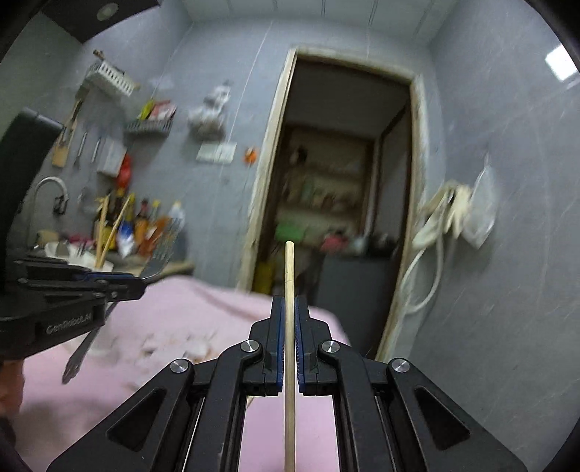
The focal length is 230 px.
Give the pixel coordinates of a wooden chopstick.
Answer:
(289,266)

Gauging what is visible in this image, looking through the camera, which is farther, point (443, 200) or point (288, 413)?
point (443, 200)

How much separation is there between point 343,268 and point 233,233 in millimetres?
682

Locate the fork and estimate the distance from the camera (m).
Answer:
[157,268], 0.166 m

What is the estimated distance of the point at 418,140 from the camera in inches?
36.37

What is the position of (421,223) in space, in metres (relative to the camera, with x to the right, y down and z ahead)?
(0.594, -0.062, 0.902)

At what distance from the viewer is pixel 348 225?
7.406 feet

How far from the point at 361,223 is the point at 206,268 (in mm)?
1607

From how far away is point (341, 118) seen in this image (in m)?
1.985

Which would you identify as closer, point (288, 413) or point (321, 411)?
point (288, 413)

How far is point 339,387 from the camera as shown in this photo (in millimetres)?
62

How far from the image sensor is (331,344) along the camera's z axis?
81 millimetres

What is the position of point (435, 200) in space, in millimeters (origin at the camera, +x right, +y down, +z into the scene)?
(603, -152, 796)

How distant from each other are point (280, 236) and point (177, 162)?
131.9cm

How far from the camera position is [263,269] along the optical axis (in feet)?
6.339

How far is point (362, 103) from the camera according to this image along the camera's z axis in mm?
1662

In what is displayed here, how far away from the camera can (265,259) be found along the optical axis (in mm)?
2176

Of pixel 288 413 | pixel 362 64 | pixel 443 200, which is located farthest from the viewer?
pixel 362 64

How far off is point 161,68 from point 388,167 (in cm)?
188.9
